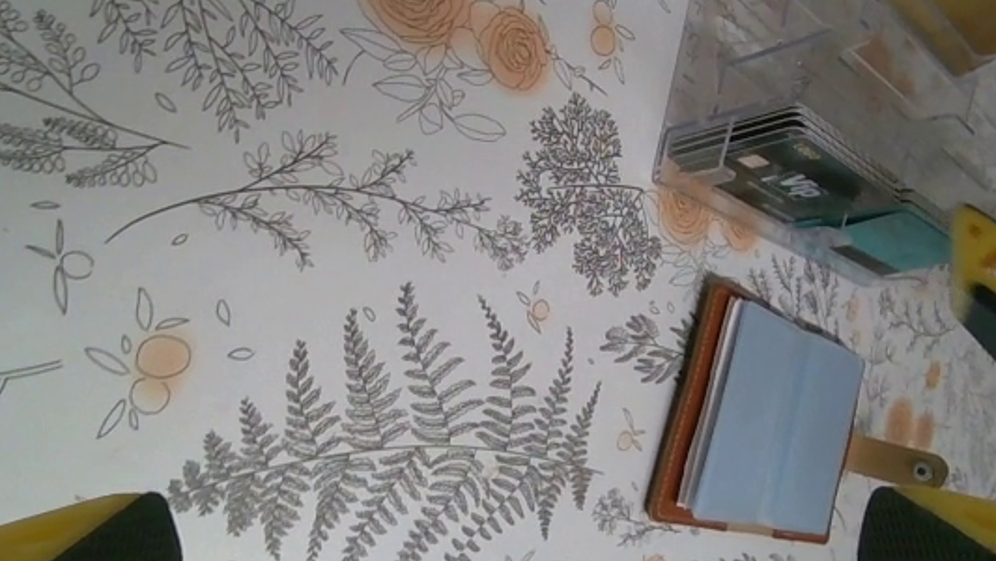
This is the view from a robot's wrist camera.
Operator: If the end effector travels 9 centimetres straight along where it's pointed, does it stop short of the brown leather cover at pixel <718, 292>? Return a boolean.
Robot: true
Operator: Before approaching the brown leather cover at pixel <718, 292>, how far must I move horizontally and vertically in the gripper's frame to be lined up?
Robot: right: 9 centimetres, down: 8 centimetres
